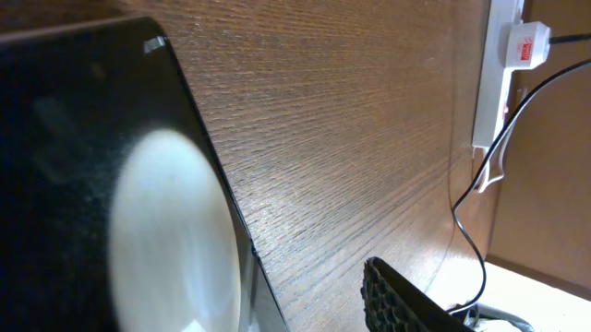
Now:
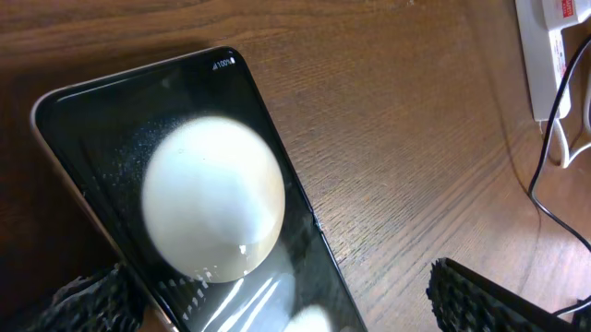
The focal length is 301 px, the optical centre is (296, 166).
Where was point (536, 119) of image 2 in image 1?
[473, 144]
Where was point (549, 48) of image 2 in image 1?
[501, 84]
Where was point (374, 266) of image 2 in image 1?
[327, 245]
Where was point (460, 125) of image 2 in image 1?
[424, 129]
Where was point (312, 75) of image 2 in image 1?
[321, 25]
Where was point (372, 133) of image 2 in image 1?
[357, 109]
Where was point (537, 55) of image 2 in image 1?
[490, 87]
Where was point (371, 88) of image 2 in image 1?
[368, 63]
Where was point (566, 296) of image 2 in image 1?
[451, 299]
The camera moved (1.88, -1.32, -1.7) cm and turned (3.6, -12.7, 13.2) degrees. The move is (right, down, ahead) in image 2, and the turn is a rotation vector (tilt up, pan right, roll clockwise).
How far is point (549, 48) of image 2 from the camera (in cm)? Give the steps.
Match in image 1: (501, 84)
Lens distortion: small
Without the rotation = (501, 84) rotated by (-3.6, 12.7, -13.2) degrees = (582, 30)
Shift in x = 582 - 549 = 33 px
Pixels from centre = 582 - 296 = 286 px
Depth = (focal length · move right - pixels from centre · move ahead) / shift = (301 · 1.88 - 286 · (-1.7)) / 33 = (565.88 - (-486.2)) / 33 = 1052.08 / 33 = 31.9 cm
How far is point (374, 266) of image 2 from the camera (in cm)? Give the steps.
Match in image 1: (327, 245)
Lens distortion: small
Without the rotation = (327, 245) rotated by (-3.6, 12.7, -13.2) degrees = (419, 253)
Shift in x = 419 - 374 = 45 px
Pixels from centre = 419 - 296 = 123 px
Depth = (focal length · move right - pixels from centre · move ahead) / shift = (301 · 1.88 - 123 · (-1.7)) / 45 = (565.88 - (-209.1)) / 45 = 774.98 / 45 = 17.2 cm
